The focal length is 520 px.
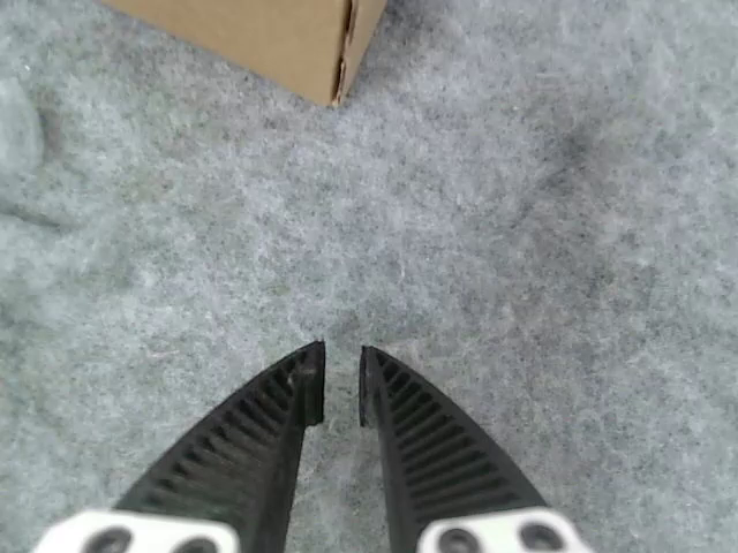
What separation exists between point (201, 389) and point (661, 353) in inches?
5.26

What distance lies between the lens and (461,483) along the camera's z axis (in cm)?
8.6

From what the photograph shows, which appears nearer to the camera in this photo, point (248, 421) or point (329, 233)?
point (248, 421)

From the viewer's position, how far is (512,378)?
0.151 m

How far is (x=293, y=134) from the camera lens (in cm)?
15.3

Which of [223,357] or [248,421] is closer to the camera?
[248,421]

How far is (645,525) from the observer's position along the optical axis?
0.150m

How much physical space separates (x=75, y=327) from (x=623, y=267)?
158 mm

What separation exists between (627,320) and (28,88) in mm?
186

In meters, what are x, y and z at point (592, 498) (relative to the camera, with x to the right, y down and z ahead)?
(0.061, 0.063, 0.149)

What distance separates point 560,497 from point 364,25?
13.9cm

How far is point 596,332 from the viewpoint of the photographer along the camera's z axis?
0.508 feet

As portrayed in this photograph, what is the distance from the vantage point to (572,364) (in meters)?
0.153

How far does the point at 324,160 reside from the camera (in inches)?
6.01

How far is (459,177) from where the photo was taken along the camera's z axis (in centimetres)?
15.6

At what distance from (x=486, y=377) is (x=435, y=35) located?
4.11 inches

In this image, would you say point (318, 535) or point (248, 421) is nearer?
point (248, 421)

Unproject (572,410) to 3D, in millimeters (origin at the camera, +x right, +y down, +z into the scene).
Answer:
(56, 39, 152)

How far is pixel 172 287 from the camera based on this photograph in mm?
145

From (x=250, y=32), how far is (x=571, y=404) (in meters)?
0.134

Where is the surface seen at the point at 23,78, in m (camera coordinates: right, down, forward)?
(-0.101, -0.057, 0.147)
